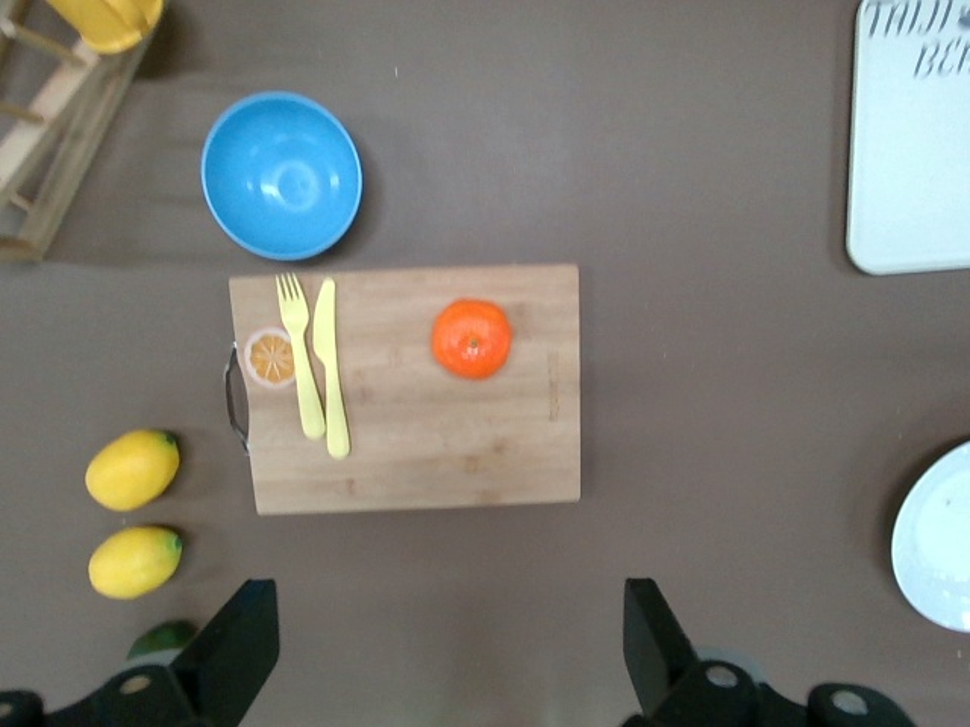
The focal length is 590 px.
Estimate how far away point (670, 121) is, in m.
0.545
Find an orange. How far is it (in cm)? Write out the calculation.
Pixel: (472, 336)
Edges: (431, 340), (511, 340)
Apparent span = 511 - 431 = 80 px
True span ~ 7.0 cm
Distance = focal length * true span / apparent span = 590 * 7.0 / 80 = 51.6 cm
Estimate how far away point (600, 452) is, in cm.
60.3
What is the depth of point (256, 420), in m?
0.571
